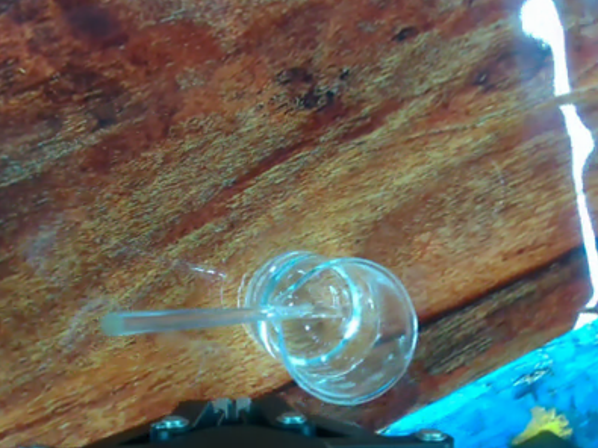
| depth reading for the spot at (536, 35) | 56.3 centimeters. |
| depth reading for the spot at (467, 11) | 54.4 centimeters. |
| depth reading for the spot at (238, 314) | 49.0 centimeters. |
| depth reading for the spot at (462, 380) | 55.6 centimeters. |
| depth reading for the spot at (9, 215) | 44.6 centimeters. |
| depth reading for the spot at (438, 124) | 54.0 centimeters. |
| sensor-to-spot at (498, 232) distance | 56.0 centimeters. |
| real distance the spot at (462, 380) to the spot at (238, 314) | 19.4 centimeters. |
